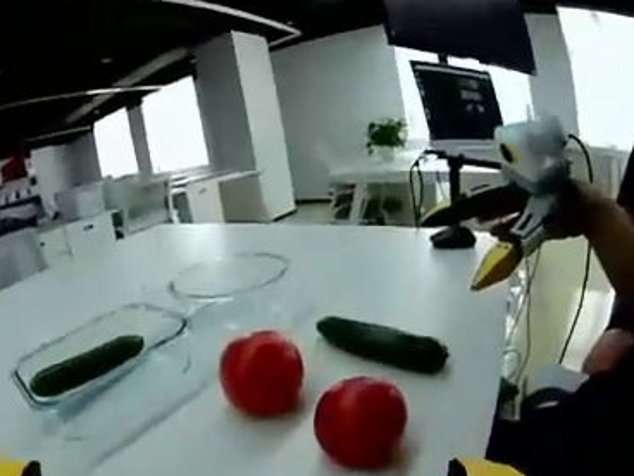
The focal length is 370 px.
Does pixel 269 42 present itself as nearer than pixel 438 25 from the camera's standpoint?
No

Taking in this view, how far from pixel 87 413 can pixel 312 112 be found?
16.807ft

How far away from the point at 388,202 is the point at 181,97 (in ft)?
14.296

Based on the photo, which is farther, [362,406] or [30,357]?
[30,357]

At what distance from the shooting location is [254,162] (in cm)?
423.8

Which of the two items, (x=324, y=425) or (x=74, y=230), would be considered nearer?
(x=324, y=425)

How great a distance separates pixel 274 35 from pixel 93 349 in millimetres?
5145

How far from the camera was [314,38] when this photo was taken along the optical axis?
4682 millimetres

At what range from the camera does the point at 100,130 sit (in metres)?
5.672

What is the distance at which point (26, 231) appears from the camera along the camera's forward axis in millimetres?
905

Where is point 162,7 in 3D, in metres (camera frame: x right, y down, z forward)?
(-1.427, -2.479, 3.021)

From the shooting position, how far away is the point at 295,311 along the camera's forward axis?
49.5cm

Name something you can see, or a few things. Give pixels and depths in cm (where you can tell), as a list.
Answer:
- loose dark green cucumber (383,344): 35.2 cm
- round clear glass bowl (231,280)
- rectangular clear glass container (102,361)

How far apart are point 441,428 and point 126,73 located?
5.870 m

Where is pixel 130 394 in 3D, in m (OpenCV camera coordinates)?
(-0.195, 0.164, 0.324)

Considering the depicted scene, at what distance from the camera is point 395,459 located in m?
0.233

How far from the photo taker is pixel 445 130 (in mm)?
897

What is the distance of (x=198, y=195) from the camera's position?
311.1 centimetres
